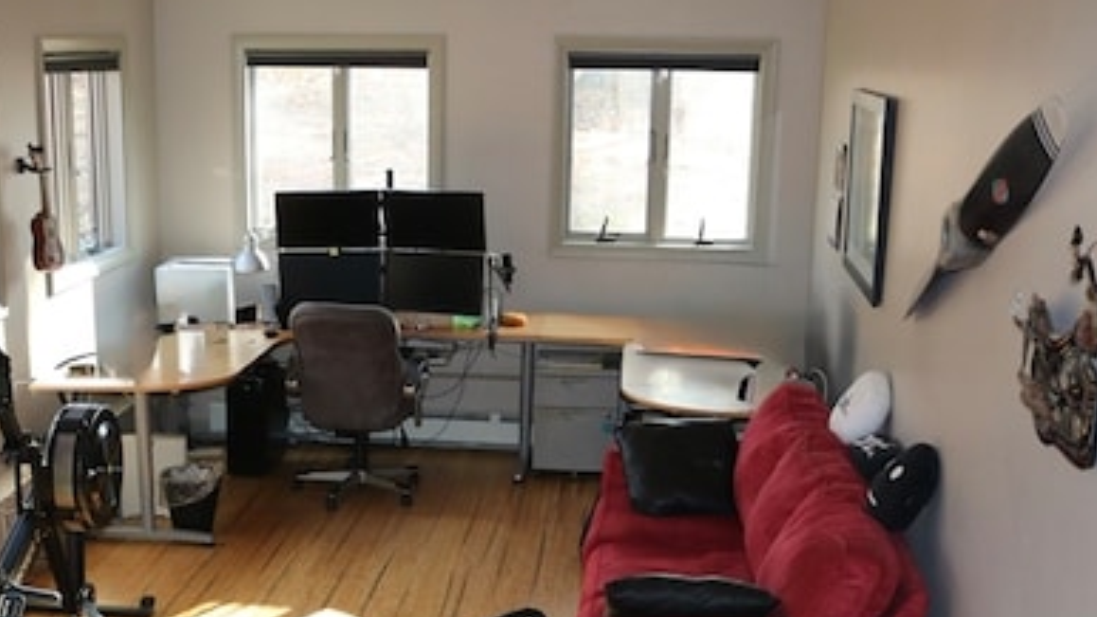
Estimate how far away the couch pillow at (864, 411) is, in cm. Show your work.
Endpoints: (860, 373), (860, 443)
True span ≈ 23.6 cm
Apparent span = 443 - 373 = 70 px
Focal length ≈ 1520 px
Depth = focal length · true span / apparent span = 1520 · 23.6 / 70 = 512.5 cm
